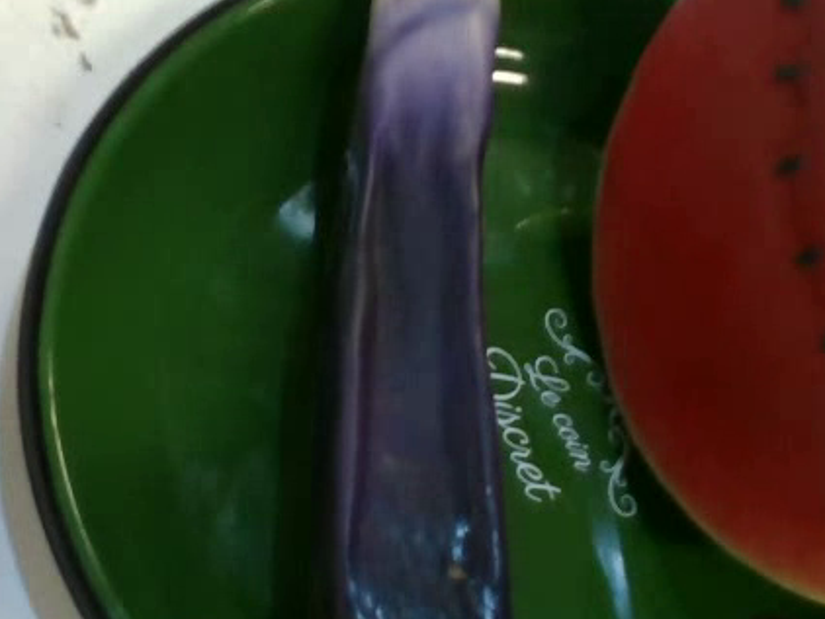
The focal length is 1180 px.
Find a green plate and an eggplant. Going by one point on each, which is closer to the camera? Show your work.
Green plate: pixel (171, 371), depth ≈ 26.9 cm
Eggplant: pixel (415, 453), depth ≈ 23.7 cm
Compare the depths: 23.7 < 26.9
Answer: eggplant
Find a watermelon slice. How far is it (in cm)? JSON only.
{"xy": [749, 297], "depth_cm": 24.6}
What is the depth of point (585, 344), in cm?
29.2
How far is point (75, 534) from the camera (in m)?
0.227
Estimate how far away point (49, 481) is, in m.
0.230
